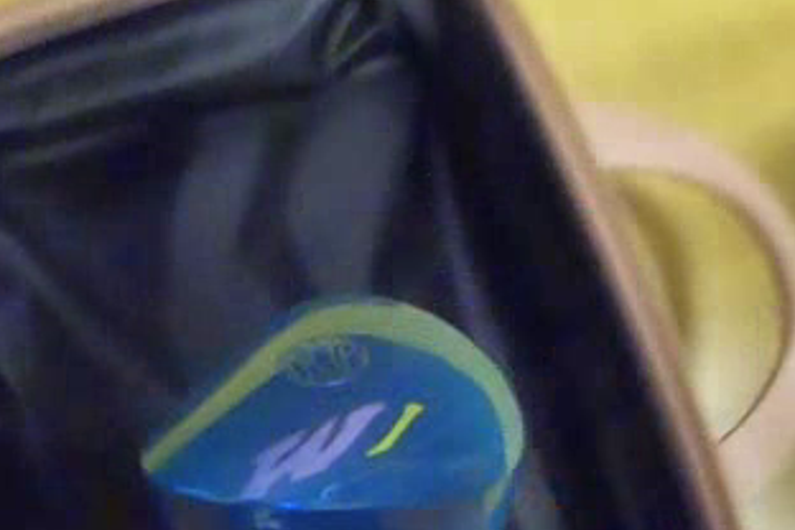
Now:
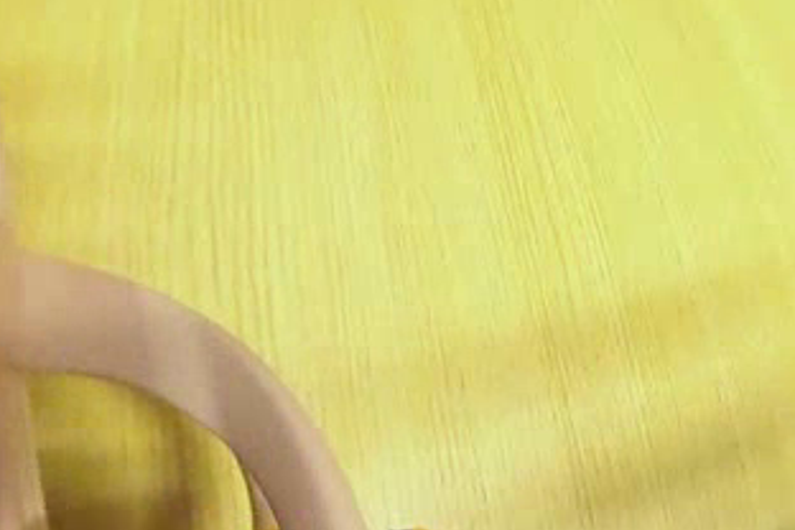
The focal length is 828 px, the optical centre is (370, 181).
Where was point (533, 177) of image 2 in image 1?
out of view
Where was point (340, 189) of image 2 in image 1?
[747, 11]
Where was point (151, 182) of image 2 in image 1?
[596, 23]
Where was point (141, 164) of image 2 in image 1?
[580, 8]
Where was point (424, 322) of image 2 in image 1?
out of view
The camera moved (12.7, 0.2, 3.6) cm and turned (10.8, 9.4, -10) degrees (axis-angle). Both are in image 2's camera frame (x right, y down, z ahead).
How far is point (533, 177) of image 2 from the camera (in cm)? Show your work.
Same point in image 1: out of view, so can't triangulate
Depth by eye ≈ 34.9 cm
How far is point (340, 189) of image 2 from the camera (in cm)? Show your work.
Same point in image 1: (747, 11)
Lens distortion: too large to triangulate
Depth by eye ≈ 32.4 cm
